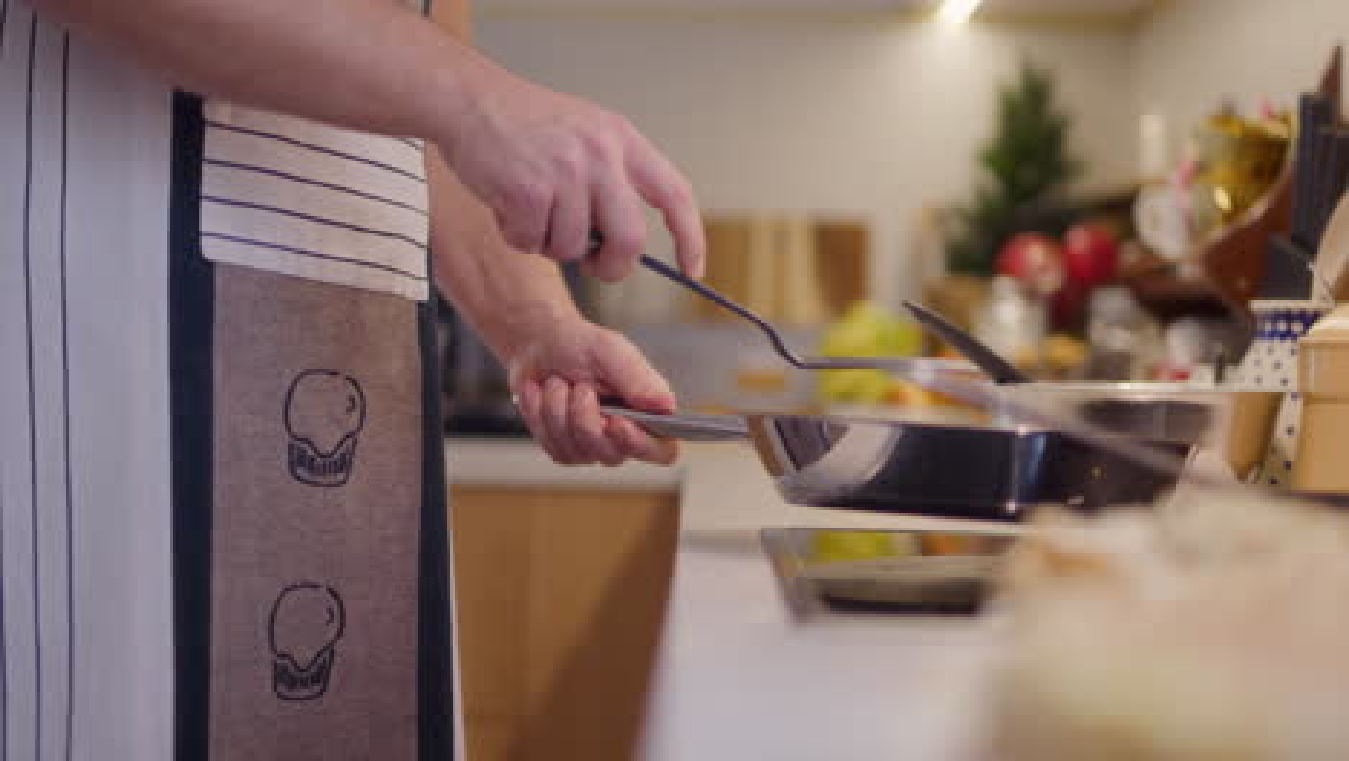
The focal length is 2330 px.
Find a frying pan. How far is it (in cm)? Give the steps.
Position in the image: (926, 462)
Edges: (603, 410), (1168, 485)
Apparent span = √((1168 - 603)² + (485 - 410)²) = 570 px
Real span ≈ 35.8 cm
Depth = focal length · real span / apparent span = 2330 · 35.8 / 570 = 146.3 cm
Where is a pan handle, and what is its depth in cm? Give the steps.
Position in the image: (684, 425)
Edges: (600, 410), (748, 433)
Apparent span = √((748 - 600)² + (433 - 410)²) = 150 px
Real span ≈ 10.0 cm
Depth = focal length · real span / apparent span = 2330 · 10.0 / 150 = 155.3 cm
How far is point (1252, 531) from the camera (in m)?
0.991
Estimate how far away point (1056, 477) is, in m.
1.472
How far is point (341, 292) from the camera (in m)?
1.686
